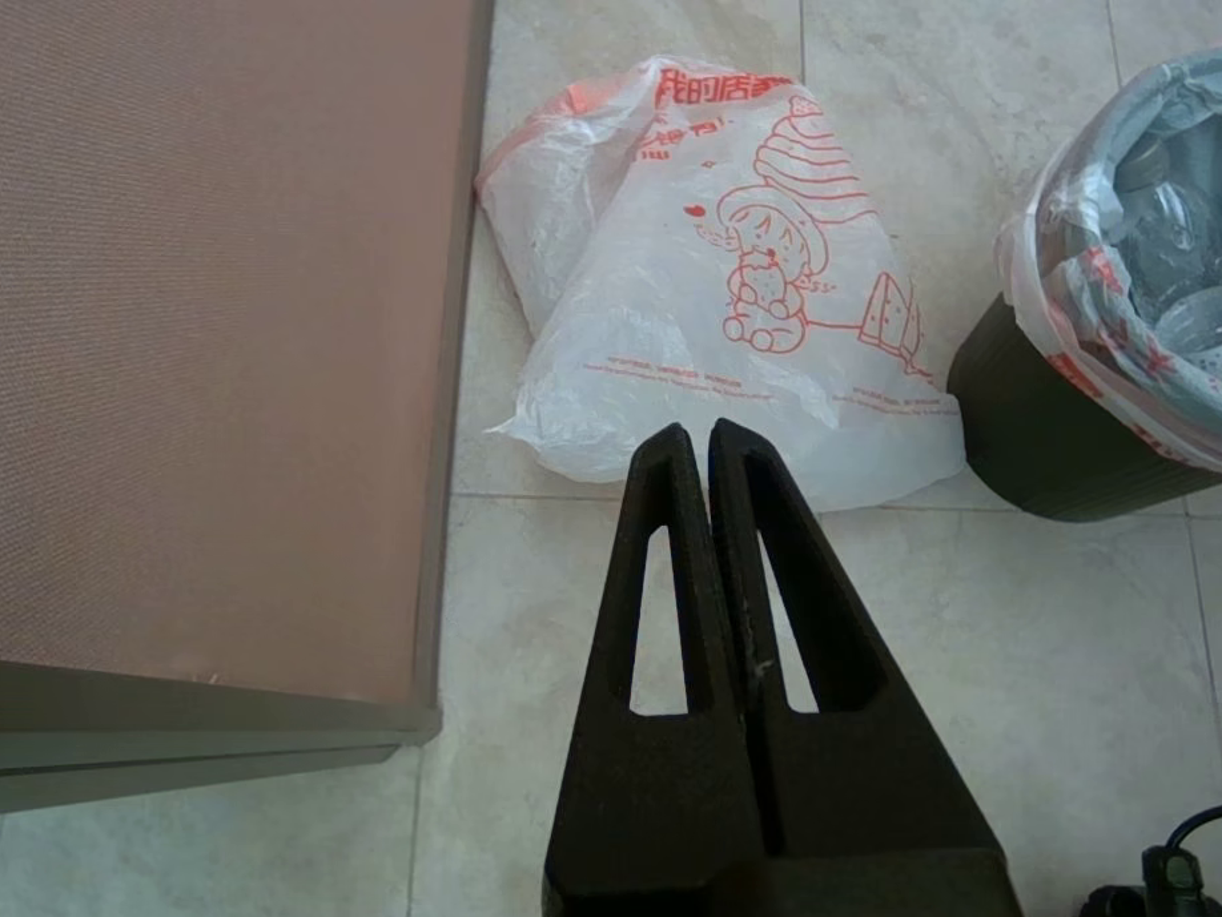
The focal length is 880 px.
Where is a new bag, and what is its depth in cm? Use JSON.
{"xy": [710, 294], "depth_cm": 61.7}
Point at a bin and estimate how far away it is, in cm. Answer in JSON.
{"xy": [1042, 438], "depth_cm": 60.6}
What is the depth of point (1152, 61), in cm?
88.6
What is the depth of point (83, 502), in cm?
23.7
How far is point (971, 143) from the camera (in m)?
0.846
